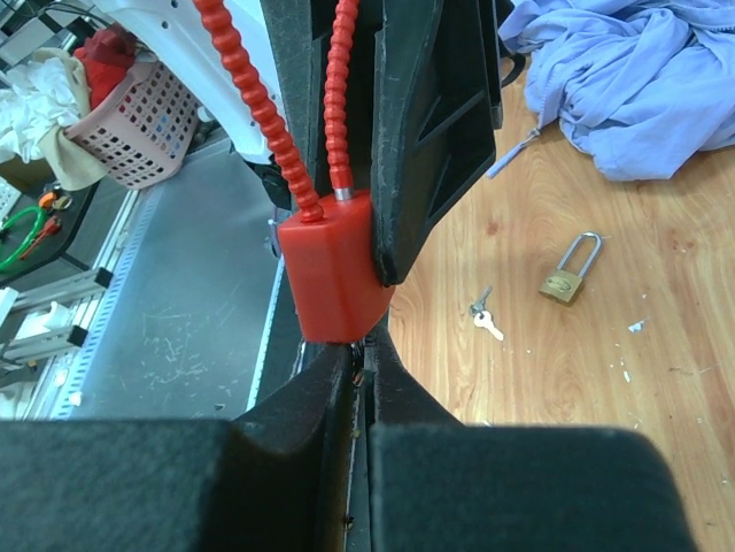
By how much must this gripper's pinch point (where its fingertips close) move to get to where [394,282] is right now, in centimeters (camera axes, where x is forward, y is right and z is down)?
(-2.2, 0.8, -1.7)

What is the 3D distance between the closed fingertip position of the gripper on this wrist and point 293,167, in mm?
60

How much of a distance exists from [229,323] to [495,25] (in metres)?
0.543

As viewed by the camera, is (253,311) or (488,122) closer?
(488,122)

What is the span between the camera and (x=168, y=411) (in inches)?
23.88

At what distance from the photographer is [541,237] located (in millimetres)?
472

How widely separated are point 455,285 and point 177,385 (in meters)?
0.372

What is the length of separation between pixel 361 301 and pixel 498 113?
10.0cm

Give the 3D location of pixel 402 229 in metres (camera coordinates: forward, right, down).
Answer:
(0.127, 0.009, -0.012)

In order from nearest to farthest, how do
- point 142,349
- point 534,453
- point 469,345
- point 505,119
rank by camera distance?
point 534,453 → point 469,345 → point 505,119 → point 142,349

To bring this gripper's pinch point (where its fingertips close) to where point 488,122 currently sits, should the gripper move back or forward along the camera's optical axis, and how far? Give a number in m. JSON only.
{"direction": "forward", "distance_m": 0.019}

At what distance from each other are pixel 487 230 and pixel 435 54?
36.9 cm

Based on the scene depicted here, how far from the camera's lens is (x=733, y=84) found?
0.385 m

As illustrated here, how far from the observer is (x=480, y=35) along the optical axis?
153mm

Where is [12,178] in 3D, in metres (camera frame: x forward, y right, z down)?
(1.452, -1.029, -0.282)

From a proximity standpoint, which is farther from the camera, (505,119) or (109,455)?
(505,119)

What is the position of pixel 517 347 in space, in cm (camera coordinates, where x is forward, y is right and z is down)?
(42.6, 13.1, 6.2)

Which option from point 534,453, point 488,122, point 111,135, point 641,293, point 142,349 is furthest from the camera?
point 111,135

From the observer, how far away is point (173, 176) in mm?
952

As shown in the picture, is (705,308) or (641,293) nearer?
(705,308)

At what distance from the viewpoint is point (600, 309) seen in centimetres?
40.7

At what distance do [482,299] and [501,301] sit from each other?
0.72 inches

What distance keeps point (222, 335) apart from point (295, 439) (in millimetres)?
593

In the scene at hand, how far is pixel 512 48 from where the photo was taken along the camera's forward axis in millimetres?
611

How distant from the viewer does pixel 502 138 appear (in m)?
0.567

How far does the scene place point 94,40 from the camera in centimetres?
82.7

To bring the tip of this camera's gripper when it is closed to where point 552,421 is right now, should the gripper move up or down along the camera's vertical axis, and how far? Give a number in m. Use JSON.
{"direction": "down", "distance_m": 0.094}
